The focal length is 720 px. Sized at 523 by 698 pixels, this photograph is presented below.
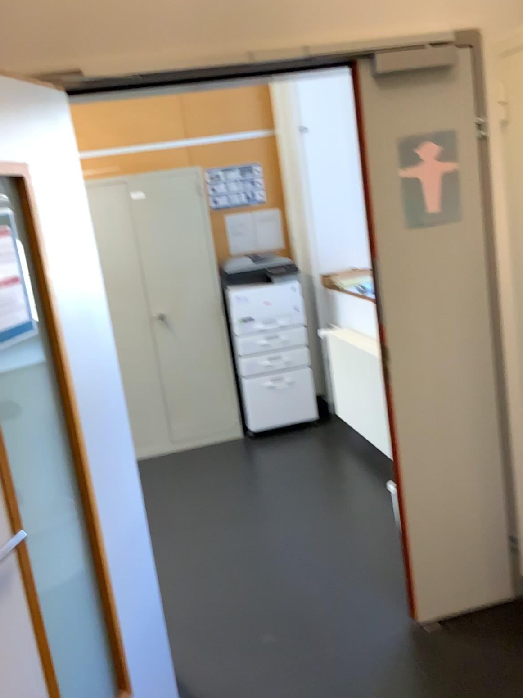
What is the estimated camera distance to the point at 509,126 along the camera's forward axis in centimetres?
162

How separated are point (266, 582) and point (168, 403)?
6.87 feet

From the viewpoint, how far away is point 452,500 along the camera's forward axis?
2.67 m

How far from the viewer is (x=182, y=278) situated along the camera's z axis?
487cm

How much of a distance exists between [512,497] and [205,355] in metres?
2.67

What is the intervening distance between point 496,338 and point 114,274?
290 centimetres

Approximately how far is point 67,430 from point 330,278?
3.13m

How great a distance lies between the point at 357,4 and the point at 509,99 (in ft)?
2.90

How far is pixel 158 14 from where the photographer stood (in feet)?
6.95

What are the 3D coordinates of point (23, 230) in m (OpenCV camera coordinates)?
(-0.59, -0.29, 1.78)

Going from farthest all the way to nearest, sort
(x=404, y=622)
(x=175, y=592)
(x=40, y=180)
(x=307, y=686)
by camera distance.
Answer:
1. (x=175, y=592)
2. (x=404, y=622)
3. (x=307, y=686)
4. (x=40, y=180)

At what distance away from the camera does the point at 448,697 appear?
225cm

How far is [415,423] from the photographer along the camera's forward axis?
8.37 ft

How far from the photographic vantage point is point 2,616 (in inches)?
60.5

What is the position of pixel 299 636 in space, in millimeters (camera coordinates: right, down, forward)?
(142, 1049, 2655)

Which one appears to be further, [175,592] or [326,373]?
[326,373]

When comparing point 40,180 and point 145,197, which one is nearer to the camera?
point 40,180

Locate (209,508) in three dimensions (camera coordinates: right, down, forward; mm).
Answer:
(-279, 846, 3868)

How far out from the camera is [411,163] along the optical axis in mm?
2371

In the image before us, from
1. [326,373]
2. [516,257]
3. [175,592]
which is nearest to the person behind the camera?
[516,257]

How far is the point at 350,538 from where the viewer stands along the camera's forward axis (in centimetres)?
334

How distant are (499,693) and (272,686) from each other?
72cm

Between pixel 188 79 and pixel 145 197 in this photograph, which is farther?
pixel 145 197
